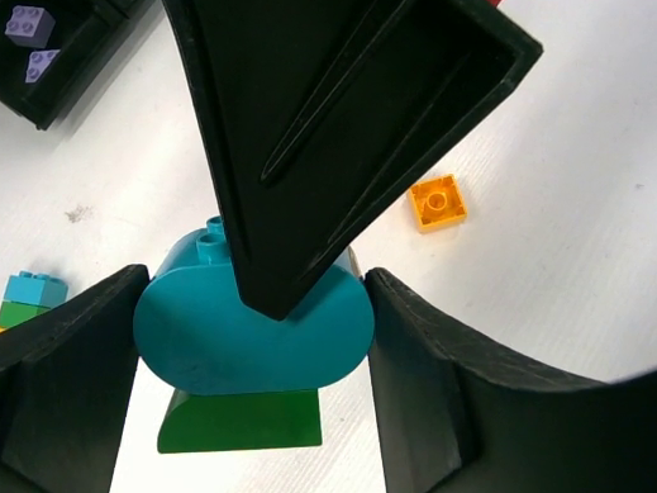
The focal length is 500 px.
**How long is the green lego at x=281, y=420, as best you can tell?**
Estimated 4.4 centimeters.

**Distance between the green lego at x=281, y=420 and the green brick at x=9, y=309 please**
The distance is about 30.1 centimeters.

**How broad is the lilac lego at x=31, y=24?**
Probably around 3.7 centimeters.

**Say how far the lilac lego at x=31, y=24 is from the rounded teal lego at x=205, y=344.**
Around 43.5 centimeters, point to point.

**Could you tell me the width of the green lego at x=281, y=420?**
I'd say 1.5 centimeters.

